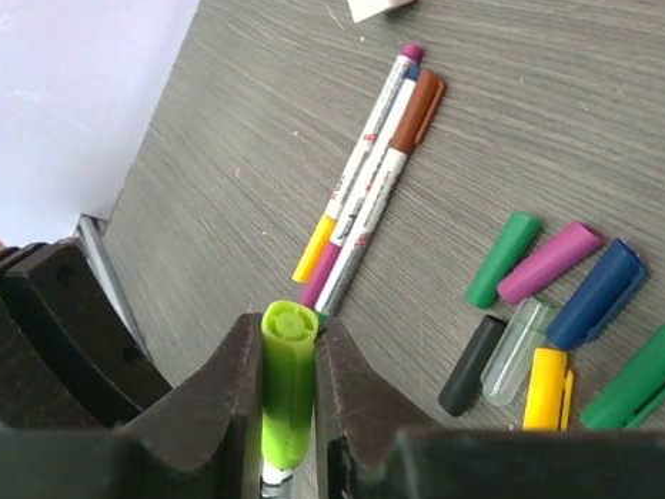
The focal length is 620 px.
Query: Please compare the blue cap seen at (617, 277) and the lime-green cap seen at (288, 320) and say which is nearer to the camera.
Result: The lime-green cap.
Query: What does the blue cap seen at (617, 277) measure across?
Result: 1.5 cm.
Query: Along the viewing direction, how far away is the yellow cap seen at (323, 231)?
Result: 33.6 cm.
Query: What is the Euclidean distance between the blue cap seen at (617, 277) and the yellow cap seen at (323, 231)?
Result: 16.3 cm.
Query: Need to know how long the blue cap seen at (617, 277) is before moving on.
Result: 4.1 cm.
